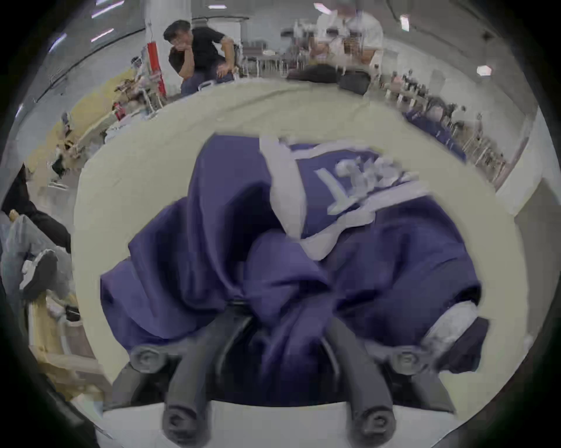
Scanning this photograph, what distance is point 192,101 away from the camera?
50.5cm

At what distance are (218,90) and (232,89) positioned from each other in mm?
77

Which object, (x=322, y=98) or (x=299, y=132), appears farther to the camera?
(x=322, y=98)

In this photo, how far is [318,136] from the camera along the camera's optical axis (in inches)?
11.23

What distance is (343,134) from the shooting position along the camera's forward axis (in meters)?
0.302

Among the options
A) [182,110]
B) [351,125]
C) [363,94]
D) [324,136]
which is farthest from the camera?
[363,94]

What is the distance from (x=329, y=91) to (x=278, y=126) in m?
0.583

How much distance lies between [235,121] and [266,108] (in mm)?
115

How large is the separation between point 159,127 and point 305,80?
0.898m

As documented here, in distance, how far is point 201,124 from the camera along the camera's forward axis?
0.322 metres

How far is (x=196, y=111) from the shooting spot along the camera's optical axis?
1.307 ft

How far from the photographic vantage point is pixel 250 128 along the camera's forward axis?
0.977ft

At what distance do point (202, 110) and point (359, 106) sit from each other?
1.829 feet

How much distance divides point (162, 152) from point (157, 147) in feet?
0.149

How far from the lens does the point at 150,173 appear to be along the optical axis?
22.8cm

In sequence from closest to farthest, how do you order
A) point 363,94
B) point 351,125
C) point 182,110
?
point 351,125 < point 182,110 < point 363,94

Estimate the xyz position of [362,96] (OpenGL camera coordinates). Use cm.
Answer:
(45.5, 71.5, -66.9)

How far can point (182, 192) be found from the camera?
0.650 feet

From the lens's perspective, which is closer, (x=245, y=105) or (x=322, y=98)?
(x=245, y=105)

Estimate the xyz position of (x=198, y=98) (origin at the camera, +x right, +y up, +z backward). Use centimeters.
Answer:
(-35.2, 54.2, -52.0)

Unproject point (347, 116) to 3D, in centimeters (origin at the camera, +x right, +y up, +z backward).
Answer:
(18.8, 30.6, -38.2)

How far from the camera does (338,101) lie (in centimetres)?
49.0
